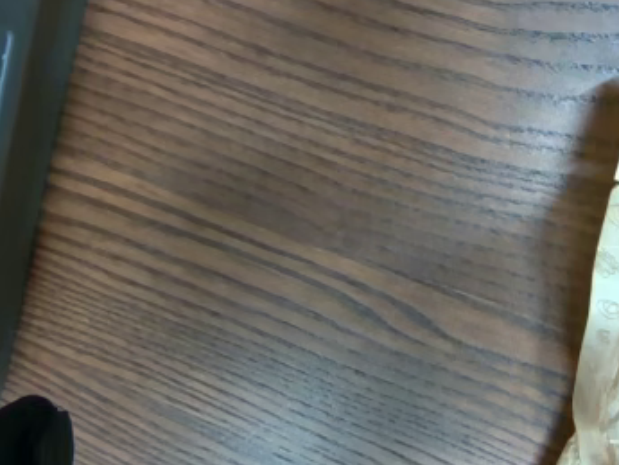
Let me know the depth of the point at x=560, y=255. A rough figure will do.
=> approx. 16 cm
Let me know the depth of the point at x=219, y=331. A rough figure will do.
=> approx. 19 cm
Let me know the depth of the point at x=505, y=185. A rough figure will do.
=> approx. 16 cm
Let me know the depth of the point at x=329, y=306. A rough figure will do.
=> approx. 18 cm
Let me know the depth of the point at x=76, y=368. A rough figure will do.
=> approx. 21 cm
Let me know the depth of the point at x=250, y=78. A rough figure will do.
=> approx. 17 cm
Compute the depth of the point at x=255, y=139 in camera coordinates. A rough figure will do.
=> approx. 18 cm
